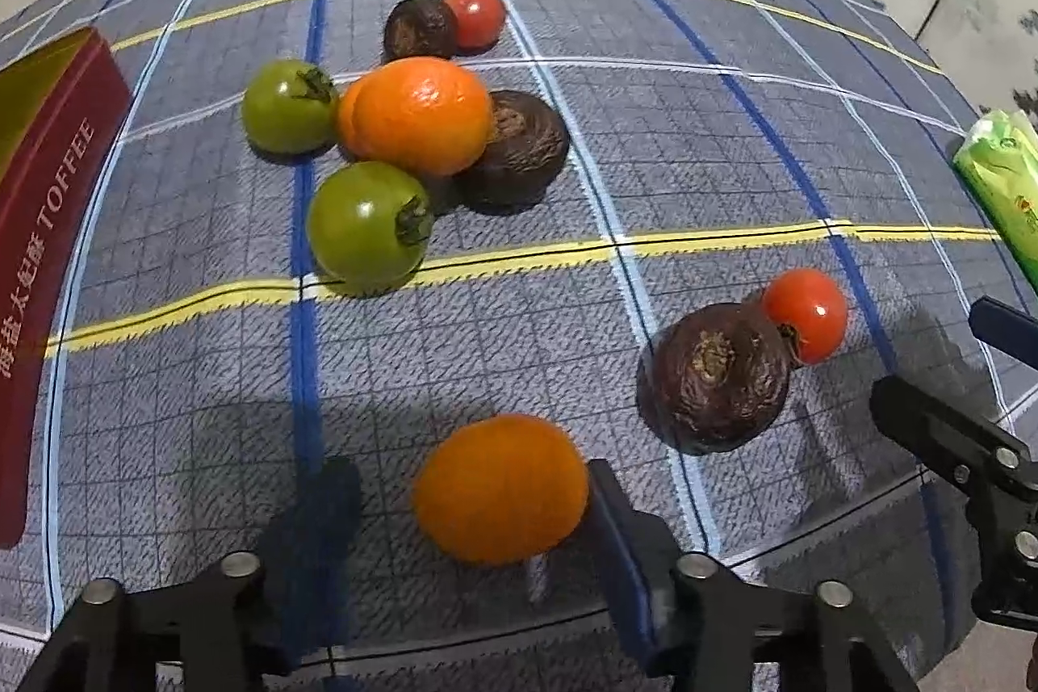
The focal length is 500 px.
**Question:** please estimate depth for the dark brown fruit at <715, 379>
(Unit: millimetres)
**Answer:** 116

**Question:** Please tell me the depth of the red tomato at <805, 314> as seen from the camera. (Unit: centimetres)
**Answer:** 12

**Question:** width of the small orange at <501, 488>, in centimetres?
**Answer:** 4

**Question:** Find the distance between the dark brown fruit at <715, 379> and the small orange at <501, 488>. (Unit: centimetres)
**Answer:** 6

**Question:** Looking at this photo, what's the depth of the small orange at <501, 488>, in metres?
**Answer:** 0.10

